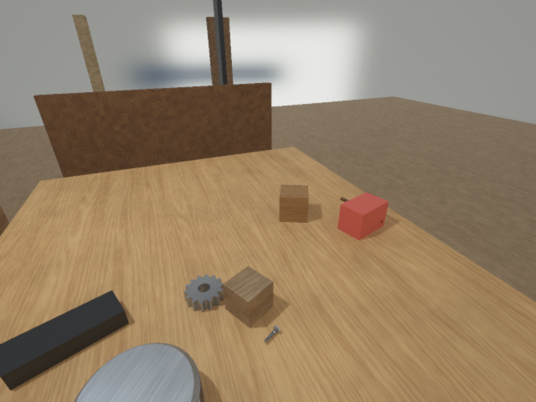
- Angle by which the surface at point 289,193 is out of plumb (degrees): 88 deg
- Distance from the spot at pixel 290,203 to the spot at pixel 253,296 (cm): 19.2 cm
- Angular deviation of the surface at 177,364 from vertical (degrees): 90 deg
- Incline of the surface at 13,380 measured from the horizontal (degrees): 90 deg
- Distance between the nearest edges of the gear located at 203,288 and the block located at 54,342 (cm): 5.7 cm
